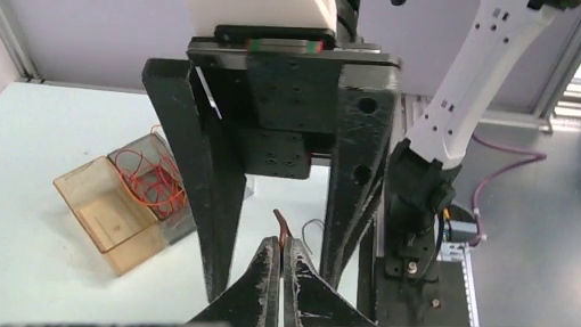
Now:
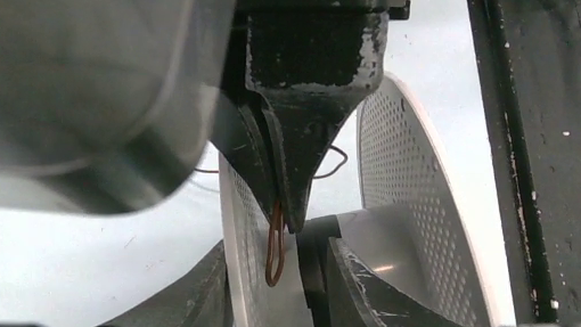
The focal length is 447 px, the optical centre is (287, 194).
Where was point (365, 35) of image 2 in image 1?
moved
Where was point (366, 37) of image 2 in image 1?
moved
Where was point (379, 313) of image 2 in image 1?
on the gripper
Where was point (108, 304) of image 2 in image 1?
out of view
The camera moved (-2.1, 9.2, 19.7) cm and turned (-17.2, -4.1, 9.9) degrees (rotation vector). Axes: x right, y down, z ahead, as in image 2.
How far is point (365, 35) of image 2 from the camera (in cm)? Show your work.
Match in image 1: it moved, so can't triangulate
Estimated depth ≈ 7.8 cm
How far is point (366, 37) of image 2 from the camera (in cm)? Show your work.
Match in image 1: it moved, so can't triangulate
Estimated depth ≈ 7.8 cm
